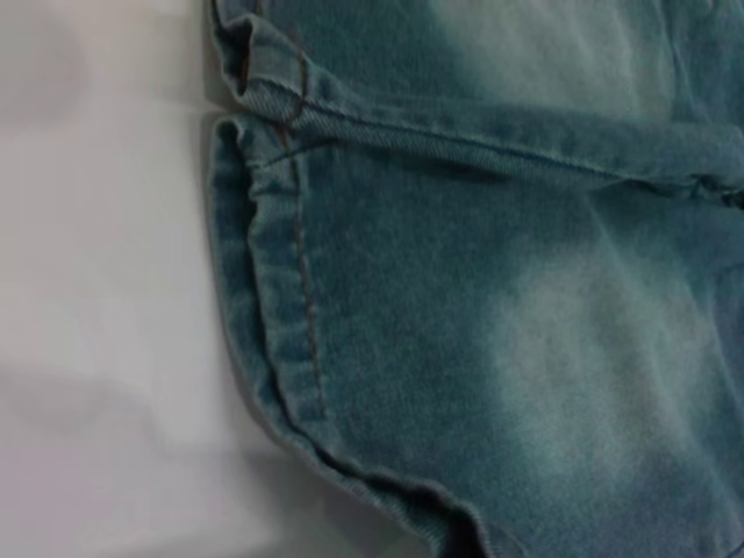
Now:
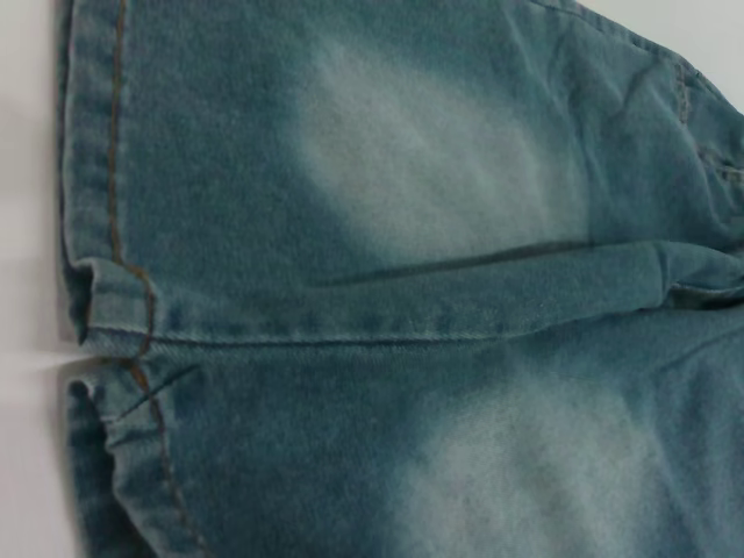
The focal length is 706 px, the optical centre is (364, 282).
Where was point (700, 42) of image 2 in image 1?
out of view
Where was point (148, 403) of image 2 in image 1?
[288, 161]
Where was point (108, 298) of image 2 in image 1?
[267, 50]
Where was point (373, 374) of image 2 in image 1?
[476, 202]
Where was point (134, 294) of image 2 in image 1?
[289, 53]
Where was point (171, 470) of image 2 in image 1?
[301, 234]
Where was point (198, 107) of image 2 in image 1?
out of view
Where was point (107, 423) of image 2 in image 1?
[253, 168]
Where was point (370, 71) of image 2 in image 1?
out of view
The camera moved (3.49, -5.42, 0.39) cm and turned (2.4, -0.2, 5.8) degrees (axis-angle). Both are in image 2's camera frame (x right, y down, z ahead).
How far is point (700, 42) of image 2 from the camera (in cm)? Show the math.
Match in image 1: out of view, so can't triangulate
Estimated depth ≈ 52.9 cm
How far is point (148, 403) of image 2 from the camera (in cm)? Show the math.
Match in image 1: (288, 161)
Lens distortion: small
With the camera's turn undone = (288, 161) rotated by (-2.4, 0.2, -5.8) degrees = (281, 199)
Disparity in y = 199 - 403 = -204 px
Pixels from centre = 199 - 282 = -83 px
Depth = (focal length * move down - pixels from centre * move ahead) / disparity = (706 * (-5.42) - (-83) * 0.39) / (-204) = (-3826.52 - (-32.37)) / (-204) = -3794.15 / (-204) = 18.6 cm
